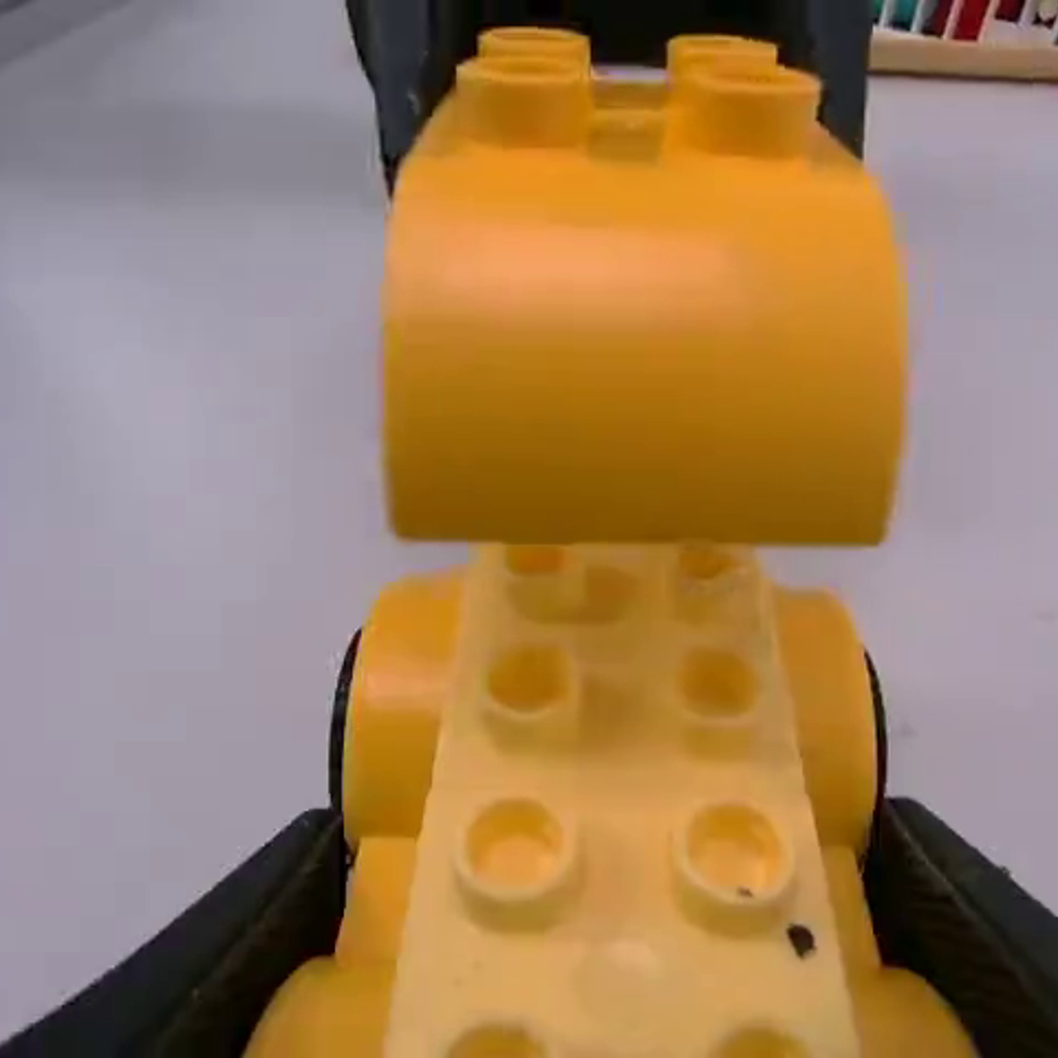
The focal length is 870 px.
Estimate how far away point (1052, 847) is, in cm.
11.5
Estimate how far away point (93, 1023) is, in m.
0.054
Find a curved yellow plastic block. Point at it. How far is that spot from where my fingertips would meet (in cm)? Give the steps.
Where the fingertips would meet: at (617, 856), depth: about 9.5 cm
Curved yellow plastic block: at (644, 276), depth: about 5.5 cm
Ahead = object depth - fingertip depth = 5.5 - 9.5 = -4.0 cm
Right of the fingertips: about 0.1 cm
Down from the fingertips: about -5.1 cm
Distance = sqrt(ahead^2 + right^2 + down^2) = sqrt((-4.0)^2 + 0.1^2 + (-5.1)^2) = 6.5 cm
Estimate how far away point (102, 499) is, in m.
0.161
